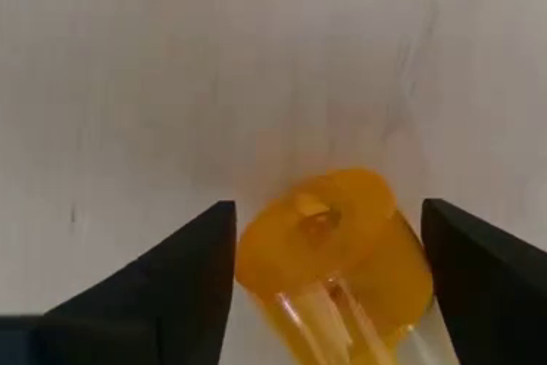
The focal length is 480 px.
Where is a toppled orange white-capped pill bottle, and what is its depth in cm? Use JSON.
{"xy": [333, 268], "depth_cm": 9.0}
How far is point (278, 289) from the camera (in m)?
0.09
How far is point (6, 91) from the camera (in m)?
0.10
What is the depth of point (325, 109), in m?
0.12
